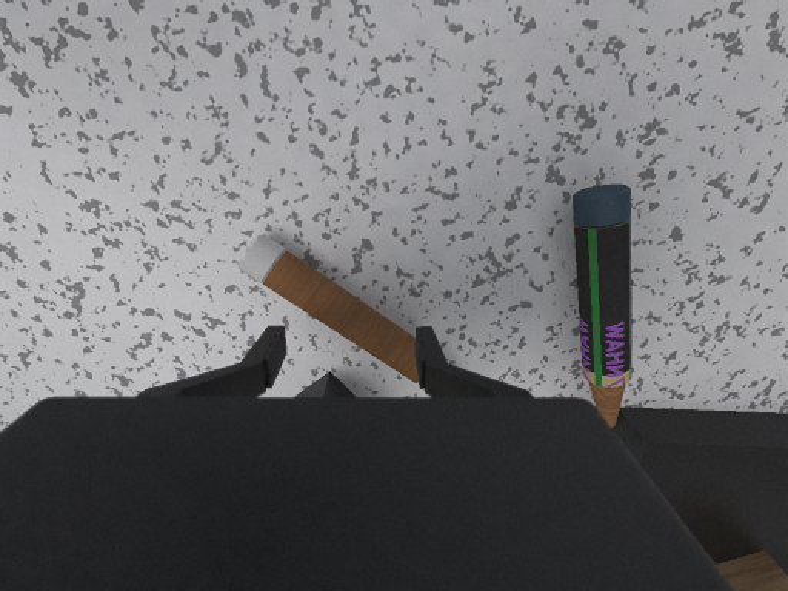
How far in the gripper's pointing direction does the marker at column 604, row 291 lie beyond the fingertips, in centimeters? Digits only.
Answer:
2.0
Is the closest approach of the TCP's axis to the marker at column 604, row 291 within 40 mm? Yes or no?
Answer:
no
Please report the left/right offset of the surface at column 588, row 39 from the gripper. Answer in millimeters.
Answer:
right: 81
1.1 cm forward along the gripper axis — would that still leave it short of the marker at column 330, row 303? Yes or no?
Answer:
yes
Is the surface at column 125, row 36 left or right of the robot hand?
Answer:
left
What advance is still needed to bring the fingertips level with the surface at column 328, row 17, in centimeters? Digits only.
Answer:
4.2
